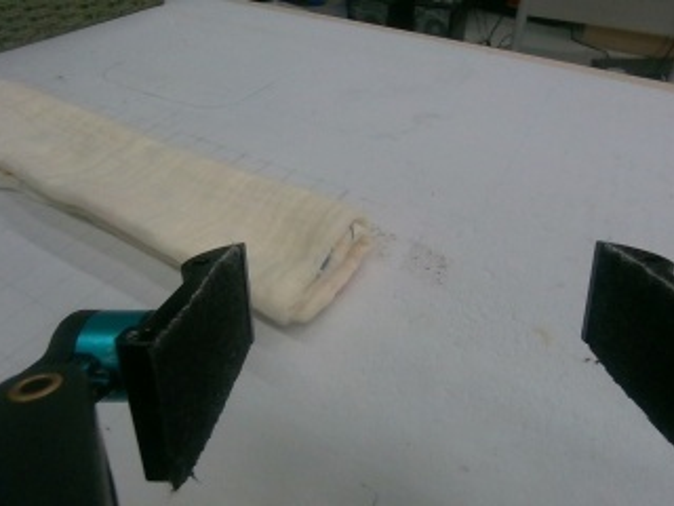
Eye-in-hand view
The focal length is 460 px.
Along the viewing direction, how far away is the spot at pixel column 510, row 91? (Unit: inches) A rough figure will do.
14
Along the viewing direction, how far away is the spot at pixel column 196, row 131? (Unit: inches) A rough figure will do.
13
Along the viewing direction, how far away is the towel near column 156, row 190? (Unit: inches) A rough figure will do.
10
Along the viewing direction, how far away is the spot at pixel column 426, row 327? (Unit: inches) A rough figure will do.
8
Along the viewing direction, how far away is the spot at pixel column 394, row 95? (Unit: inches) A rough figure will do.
14
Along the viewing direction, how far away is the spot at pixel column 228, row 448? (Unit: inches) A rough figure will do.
6
